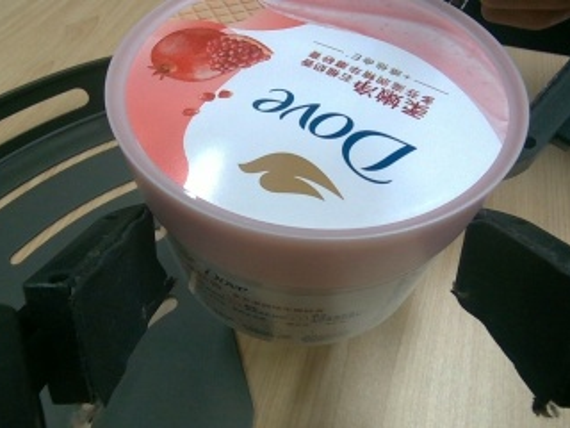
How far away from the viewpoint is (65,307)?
0.062 meters

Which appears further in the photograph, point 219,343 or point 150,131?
point 219,343

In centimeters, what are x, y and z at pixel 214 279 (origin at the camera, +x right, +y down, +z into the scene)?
(-1.5, 1.3, 8.0)

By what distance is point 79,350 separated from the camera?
0.064 meters

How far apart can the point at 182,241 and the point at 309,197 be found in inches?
1.12

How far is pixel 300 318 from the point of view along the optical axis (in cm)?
8.3

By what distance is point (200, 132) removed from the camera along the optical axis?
0.070 meters

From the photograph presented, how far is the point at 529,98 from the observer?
10.64 inches

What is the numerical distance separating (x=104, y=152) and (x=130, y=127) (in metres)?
0.191

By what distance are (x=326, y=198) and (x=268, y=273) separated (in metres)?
0.017

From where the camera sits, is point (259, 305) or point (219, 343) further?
point (219, 343)

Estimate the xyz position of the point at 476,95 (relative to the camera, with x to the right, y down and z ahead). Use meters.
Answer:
(0.037, -0.023, 0.076)

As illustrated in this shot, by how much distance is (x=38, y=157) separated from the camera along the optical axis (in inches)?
9.30

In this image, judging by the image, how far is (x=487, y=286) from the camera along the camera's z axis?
8.5cm

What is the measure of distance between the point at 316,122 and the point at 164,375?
0.461 feet

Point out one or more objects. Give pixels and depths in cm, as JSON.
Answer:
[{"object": "tub", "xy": [314, 179], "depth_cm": 6.4}]

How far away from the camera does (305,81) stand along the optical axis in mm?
77

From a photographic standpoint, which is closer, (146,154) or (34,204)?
(146,154)
